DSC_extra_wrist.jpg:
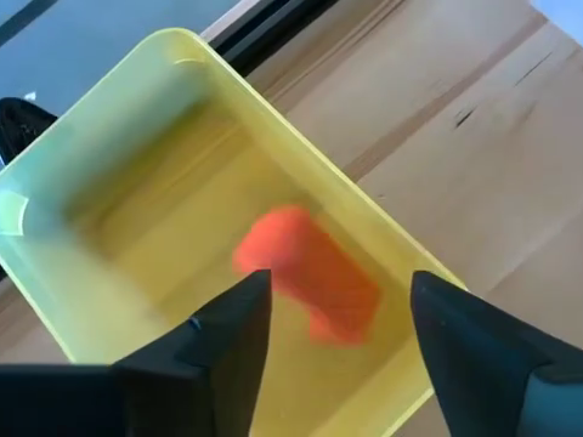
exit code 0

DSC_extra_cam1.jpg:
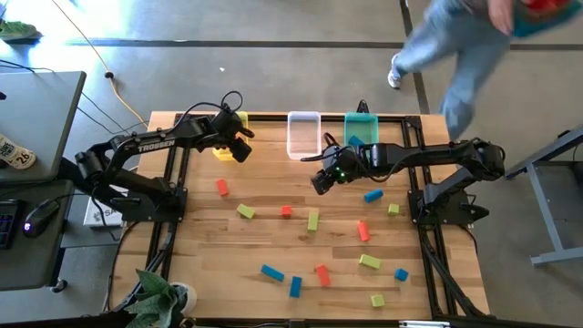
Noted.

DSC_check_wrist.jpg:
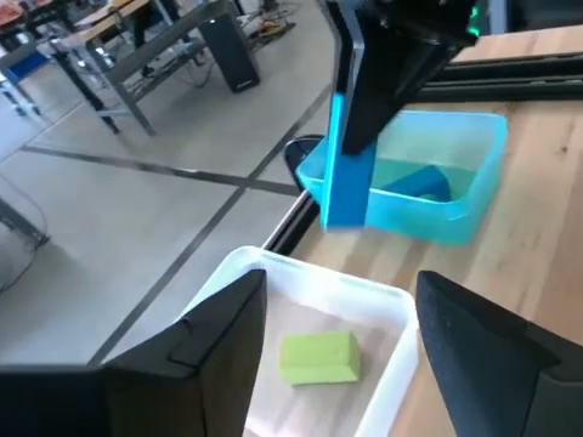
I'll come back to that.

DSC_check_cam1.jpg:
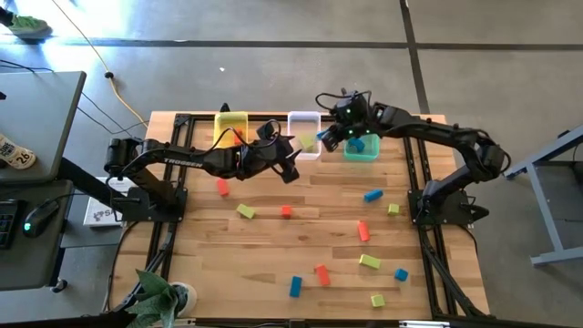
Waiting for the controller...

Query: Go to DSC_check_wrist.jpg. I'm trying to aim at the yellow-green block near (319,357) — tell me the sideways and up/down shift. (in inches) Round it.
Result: Just 0 inches to the left and 6 inches down.
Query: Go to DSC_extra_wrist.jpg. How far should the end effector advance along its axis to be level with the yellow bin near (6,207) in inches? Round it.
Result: About 3 inches along the axis.
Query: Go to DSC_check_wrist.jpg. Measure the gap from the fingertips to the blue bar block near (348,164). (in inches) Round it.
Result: 4 inches, roughly.
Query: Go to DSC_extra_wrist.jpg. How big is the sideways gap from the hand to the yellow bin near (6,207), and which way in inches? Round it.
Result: My estimate is 6 inches to the left.
